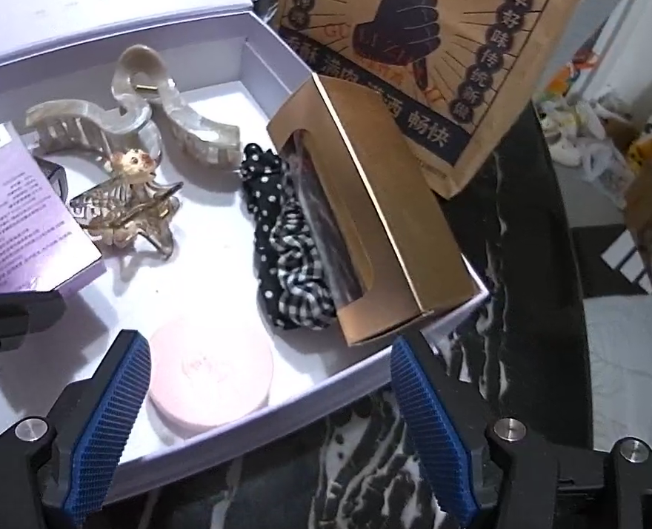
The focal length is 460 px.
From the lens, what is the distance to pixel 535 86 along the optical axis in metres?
0.211

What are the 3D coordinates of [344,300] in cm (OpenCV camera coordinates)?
(0.7, 1.3, 16.4)

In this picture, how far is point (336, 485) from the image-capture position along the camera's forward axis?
0.574 feet

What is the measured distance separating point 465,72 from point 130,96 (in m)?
0.178

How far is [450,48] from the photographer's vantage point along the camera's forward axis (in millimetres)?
209

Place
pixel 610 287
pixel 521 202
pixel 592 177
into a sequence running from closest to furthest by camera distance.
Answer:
1. pixel 521 202
2. pixel 610 287
3. pixel 592 177

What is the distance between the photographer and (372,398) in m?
0.200

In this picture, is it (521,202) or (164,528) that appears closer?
(164,528)

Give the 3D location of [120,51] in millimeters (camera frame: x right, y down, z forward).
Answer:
(-118, -123, 224)

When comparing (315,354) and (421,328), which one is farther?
(315,354)

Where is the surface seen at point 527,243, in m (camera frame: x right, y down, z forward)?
(0.130, -0.011, 0.274)

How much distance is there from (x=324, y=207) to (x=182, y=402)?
0.294ft

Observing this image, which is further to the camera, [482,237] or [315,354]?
[482,237]

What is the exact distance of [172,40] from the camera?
0.239m

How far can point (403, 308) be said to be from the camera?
0.146m

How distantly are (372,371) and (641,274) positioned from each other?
1.351 metres

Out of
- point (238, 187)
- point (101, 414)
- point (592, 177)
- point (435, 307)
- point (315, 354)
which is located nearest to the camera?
point (101, 414)

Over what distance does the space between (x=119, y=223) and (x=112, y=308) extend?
40mm

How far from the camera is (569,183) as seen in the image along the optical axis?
1521 mm

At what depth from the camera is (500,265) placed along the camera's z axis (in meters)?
0.258

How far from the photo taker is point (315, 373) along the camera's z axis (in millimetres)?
197

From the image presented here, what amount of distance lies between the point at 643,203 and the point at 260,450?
1721 millimetres

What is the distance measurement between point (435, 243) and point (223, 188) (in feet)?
0.415
